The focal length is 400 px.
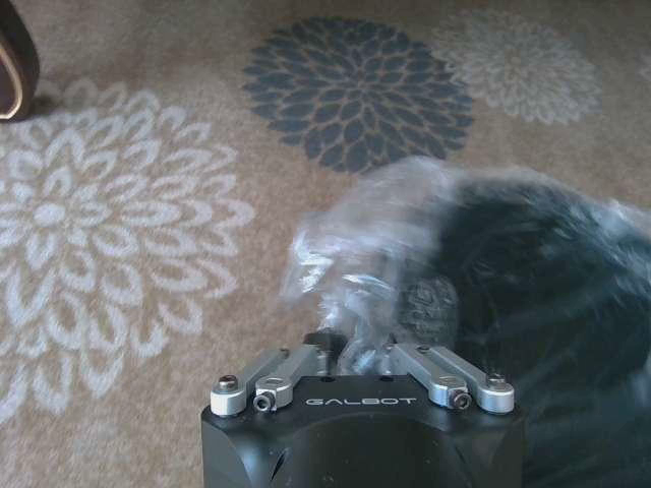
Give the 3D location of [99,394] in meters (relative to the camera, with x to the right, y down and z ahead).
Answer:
(-0.217, 0.138, 0.378)

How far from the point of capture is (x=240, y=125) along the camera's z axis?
568 mm

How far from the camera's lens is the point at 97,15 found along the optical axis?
0.627 m

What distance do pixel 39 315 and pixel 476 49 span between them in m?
0.812

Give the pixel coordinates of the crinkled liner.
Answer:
(357,254)

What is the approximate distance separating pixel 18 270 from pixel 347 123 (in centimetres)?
45.5

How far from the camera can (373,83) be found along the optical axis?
0.660 meters

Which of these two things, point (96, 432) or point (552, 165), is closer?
point (96, 432)

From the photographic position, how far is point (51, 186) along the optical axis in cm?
47.3

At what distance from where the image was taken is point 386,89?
0.658m

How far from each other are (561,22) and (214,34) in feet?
2.415

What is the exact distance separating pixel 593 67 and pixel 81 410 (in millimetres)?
1013

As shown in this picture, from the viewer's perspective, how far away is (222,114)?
573mm

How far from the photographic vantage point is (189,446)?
0.370m

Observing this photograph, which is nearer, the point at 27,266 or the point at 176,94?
the point at 27,266

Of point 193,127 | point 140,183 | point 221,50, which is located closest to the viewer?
point 140,183

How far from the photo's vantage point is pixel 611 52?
0.834m

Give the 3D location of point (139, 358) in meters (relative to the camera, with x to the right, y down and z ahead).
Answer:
(-0.188, 0.109, 0.399)
